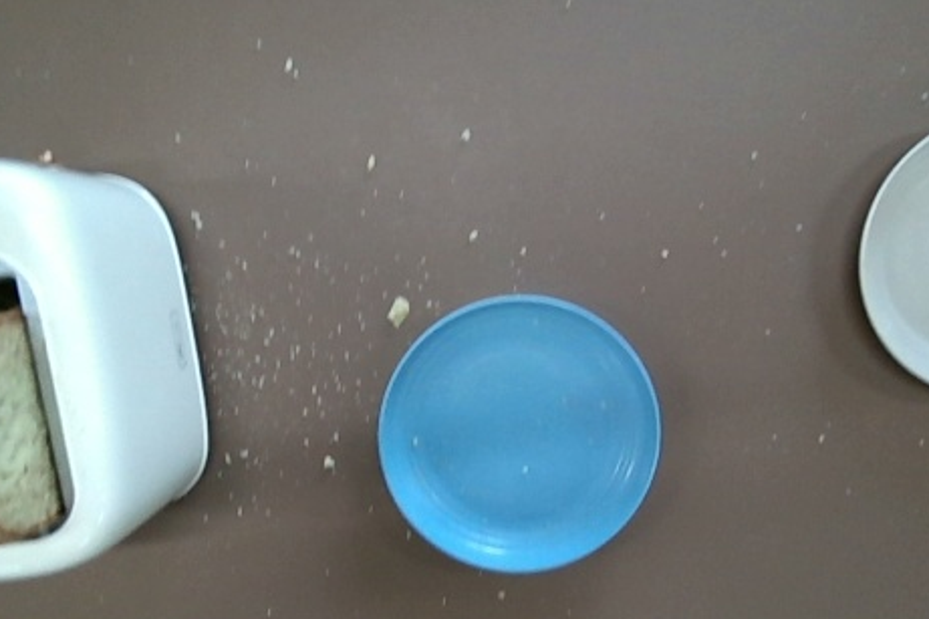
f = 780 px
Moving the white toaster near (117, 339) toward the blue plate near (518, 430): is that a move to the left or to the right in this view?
right
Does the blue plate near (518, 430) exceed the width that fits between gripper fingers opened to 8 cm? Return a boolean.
true
